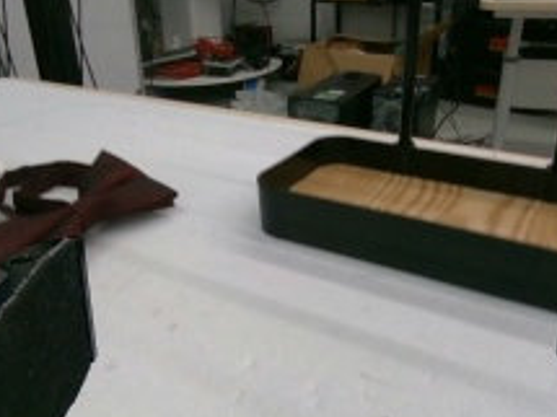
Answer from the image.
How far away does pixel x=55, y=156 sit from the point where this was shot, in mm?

445 mm.

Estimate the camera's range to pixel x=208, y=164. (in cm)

42 cm.

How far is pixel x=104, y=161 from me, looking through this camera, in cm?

34 cm.

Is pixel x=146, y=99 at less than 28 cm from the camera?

No.

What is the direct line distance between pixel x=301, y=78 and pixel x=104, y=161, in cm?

267 cm.

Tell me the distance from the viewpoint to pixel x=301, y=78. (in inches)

115 in.

